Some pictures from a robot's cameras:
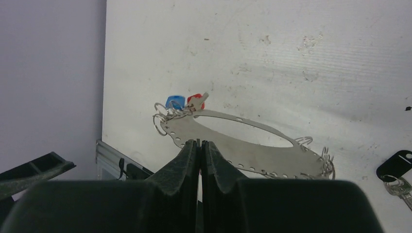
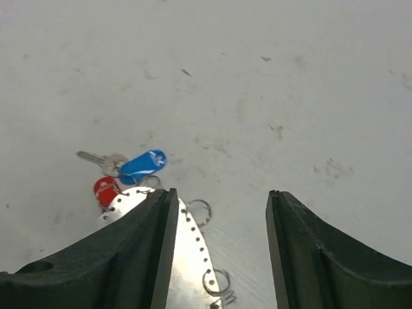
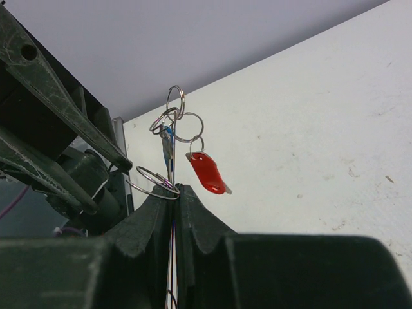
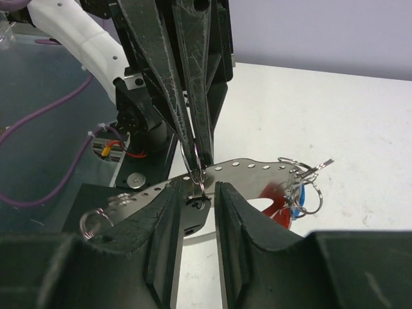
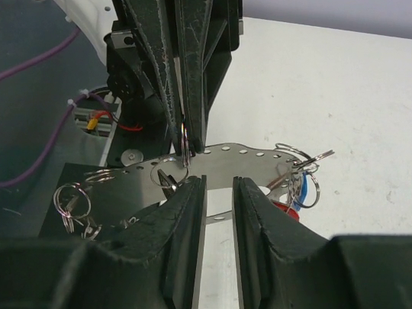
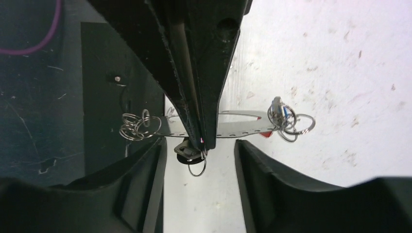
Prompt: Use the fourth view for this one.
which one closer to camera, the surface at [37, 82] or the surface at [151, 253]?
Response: The closer one is the surface at [151, 253].

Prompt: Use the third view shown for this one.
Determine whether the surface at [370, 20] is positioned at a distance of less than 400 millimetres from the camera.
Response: Nope.

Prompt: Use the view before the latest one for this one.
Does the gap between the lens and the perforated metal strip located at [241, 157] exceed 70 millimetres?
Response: Yep.

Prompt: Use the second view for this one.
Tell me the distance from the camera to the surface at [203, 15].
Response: 467 millimetres, roughly.

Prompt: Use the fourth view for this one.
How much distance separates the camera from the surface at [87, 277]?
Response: Approximately 40 millimetres.

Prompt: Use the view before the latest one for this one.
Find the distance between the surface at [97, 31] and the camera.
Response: That's 386 millimetres.

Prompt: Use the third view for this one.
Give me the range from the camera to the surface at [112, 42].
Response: 548 millimetres, roughly.

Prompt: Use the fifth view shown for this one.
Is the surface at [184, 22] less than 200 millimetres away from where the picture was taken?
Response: Yep.

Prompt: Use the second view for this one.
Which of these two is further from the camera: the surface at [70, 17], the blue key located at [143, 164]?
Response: The surface at [70, 17] lies farther out.

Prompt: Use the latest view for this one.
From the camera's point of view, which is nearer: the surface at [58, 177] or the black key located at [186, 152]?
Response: The black key located at [186, 152] is closer to the camera.

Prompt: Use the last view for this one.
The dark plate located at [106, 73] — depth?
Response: 341 millimetres from the camera.

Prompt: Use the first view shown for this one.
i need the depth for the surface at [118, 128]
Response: Roughly 645 millimetres.

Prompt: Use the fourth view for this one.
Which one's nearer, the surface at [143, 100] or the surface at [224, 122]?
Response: The surface at [143, 100] is the nearer one.

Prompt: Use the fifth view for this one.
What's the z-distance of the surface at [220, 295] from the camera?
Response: Maybe 382 millimetres.

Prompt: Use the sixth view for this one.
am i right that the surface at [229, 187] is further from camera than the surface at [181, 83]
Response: Yep.

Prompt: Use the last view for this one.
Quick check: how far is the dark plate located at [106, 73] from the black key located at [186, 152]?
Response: Straight line: 261 millimetres.

